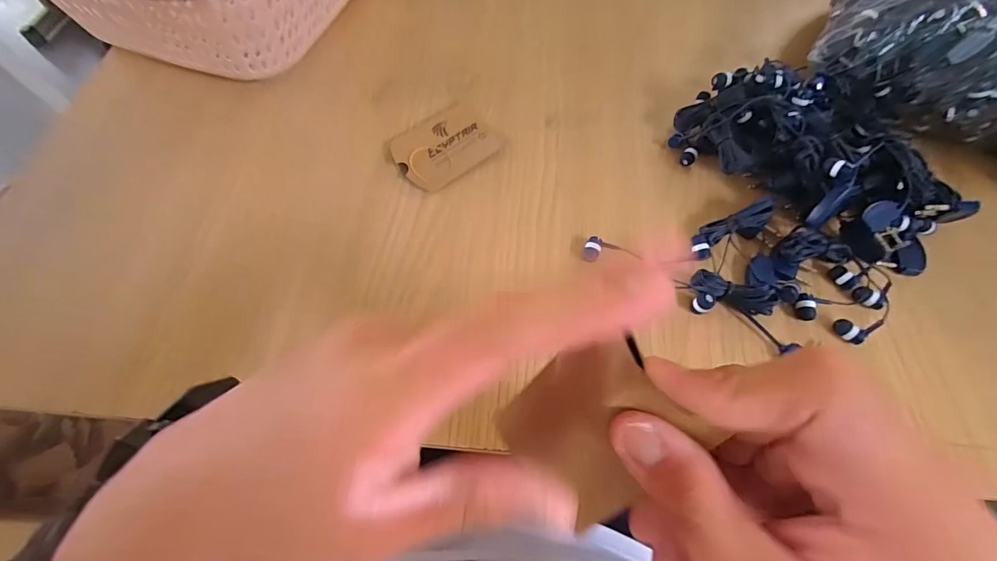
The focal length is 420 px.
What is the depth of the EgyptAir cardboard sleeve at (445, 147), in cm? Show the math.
Opposite edges: (403, 175), (486, 123)
Physical span ≈ 8.1 cm
Apparent span = √((486 - 403)² + (175 - 123)²) = 98 px
Depth = focal length · physical span / apparent span = 420 · 8.1 / 98 = 34.7 cm
